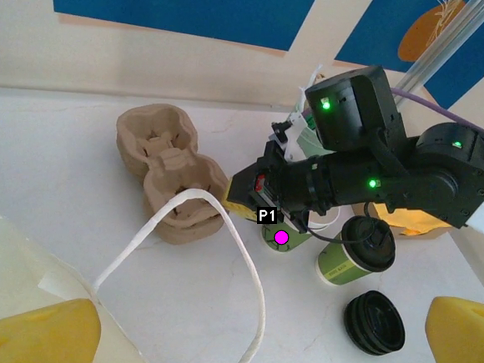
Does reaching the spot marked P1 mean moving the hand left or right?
right
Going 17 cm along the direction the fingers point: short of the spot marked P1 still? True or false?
true
